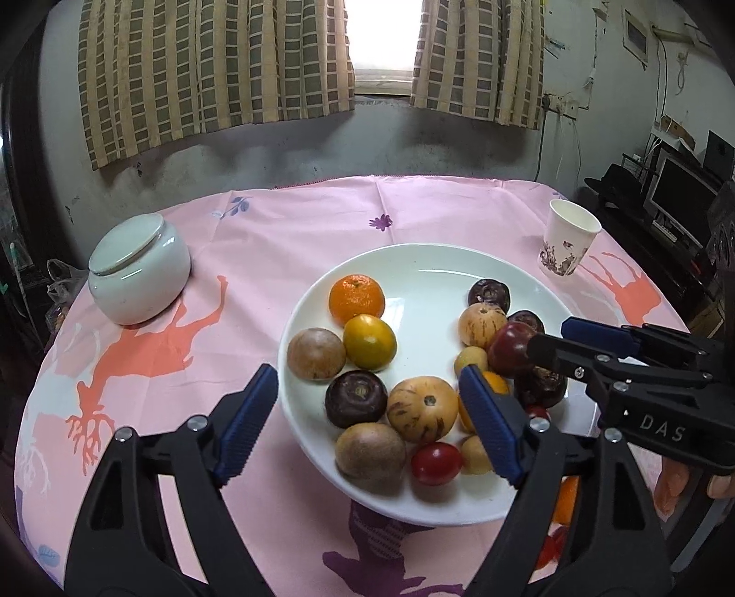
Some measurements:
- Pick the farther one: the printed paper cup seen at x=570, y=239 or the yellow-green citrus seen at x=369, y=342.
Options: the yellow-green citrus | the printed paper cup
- the printed paper cup
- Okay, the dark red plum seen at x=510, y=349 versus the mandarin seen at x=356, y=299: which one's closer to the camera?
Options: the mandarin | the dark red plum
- the dark red plum
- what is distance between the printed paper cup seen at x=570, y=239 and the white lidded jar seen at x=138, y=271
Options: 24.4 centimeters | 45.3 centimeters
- 45.3 centimeters
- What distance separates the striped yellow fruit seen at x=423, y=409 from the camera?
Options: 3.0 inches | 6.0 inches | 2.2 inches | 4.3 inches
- 6.0 inches
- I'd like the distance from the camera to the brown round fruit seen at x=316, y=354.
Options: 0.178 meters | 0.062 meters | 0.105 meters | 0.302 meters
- 0.178 meters
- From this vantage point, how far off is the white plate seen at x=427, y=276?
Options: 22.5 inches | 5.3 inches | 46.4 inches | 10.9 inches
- 10.9 inches
